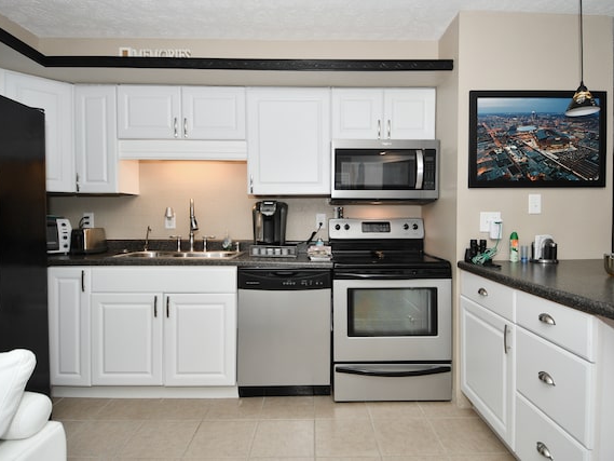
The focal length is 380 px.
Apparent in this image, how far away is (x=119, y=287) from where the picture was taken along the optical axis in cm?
240

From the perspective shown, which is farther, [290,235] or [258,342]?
[290,235]

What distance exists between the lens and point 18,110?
198 centimetres

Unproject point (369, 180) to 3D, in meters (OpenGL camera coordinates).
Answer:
(0.43, 0.34, -2.59)

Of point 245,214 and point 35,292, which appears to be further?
point 245,214

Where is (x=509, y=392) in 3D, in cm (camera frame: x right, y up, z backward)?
(92, -74, -169)

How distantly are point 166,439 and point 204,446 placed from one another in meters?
0.22

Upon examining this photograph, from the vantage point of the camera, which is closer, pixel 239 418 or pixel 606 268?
pixel 606 268

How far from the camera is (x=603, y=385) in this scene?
119cm

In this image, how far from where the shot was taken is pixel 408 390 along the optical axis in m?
2.34

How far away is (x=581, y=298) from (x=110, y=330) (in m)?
2.49

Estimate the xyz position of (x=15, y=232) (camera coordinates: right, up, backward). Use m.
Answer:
(-1.50, -0.01, -1.97)

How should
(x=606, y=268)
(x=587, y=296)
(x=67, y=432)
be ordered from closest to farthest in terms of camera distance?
(x=587, y=296)
(x=606, y=268)
(x=67, y=432)

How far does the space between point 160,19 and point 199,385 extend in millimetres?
2344

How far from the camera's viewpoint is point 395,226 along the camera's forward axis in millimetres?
2882

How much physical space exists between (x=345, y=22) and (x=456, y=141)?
1.04m

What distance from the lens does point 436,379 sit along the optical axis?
234cm

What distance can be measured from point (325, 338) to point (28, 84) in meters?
2.54

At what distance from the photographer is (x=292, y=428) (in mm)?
2095

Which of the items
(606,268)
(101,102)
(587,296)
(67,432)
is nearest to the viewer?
(587,296)

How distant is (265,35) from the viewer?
2572 mm

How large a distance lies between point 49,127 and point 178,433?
2.14 meters

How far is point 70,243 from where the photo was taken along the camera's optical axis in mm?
2669
